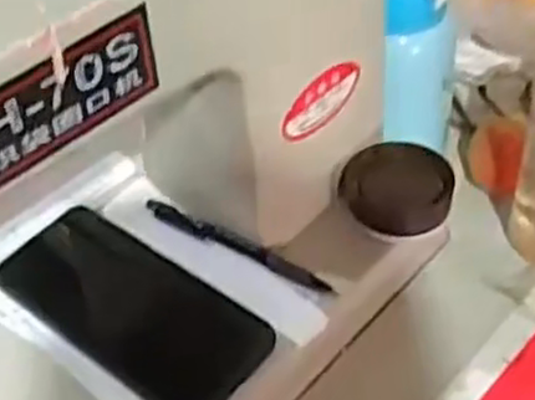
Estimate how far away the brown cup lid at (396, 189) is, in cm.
56.5
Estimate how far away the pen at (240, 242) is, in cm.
54.9
